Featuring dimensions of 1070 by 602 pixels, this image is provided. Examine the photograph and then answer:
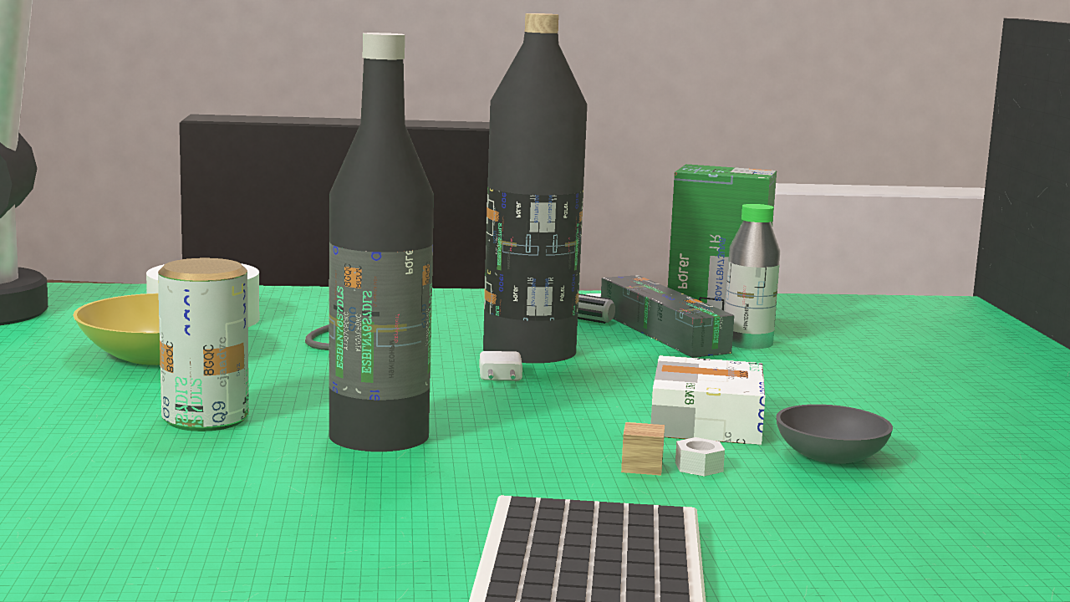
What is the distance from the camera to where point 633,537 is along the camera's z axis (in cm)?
86.0

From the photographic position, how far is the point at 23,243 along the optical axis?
4.334 m

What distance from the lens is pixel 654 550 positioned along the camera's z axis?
0.847 m

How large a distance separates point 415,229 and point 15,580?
0.363m

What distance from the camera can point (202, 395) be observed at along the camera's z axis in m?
1.061

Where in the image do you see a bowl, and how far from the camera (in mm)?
(833, 427), 1099 mm

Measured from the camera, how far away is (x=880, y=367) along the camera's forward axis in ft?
4.327

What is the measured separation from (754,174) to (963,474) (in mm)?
475

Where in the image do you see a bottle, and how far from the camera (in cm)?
[753,278], 135.2 cm

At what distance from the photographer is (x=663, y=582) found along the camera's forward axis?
0.796 meters

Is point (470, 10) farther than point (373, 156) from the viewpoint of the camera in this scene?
Yes

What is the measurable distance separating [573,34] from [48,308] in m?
2.859

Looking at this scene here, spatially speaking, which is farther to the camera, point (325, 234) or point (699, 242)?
point (325, 234)

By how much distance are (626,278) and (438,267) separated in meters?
1.309

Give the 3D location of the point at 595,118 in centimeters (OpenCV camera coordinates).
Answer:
(17.8, -53.7, 415.5)

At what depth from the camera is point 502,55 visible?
13.542 ft

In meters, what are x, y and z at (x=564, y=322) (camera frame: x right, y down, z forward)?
(0.027, 0.020, 1.293)

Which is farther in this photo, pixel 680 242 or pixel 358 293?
pixel 680 242

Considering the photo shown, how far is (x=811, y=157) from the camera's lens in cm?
414.8
